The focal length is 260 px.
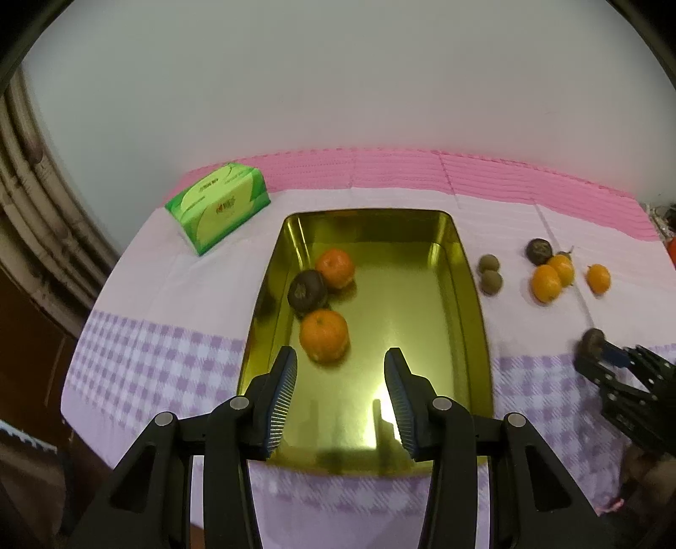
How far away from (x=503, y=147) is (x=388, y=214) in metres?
0.355

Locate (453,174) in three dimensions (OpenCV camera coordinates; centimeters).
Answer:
(18.7, -18.3, 36.8)

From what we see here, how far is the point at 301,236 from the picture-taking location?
285 mm

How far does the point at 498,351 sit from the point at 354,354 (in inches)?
5.28

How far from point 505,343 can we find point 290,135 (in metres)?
0.485

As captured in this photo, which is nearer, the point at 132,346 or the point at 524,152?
the point at 132,346

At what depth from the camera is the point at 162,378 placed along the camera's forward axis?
216 millimetres

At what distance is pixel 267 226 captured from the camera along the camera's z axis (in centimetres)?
33.3

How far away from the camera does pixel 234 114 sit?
1.307 feet

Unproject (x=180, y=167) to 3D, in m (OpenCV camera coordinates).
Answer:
(-0.390, -0.291, 0.504)

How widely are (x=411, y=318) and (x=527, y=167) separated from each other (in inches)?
17.09

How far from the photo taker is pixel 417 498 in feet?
0.459

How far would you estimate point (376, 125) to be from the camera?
40.3 cm

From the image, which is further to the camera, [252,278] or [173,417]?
[252,278]

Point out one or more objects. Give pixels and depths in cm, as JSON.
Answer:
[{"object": "gold-lined tin", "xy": [380, 220], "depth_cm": 26.3}, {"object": "dark brown fruit", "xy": [306, 289], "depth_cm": 22.9}, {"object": "green tissue pack", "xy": [217, 207], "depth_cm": 29.8}]

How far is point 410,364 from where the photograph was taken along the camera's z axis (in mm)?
207

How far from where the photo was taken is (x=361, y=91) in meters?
0.351

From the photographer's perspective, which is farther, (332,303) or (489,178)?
(489,178)
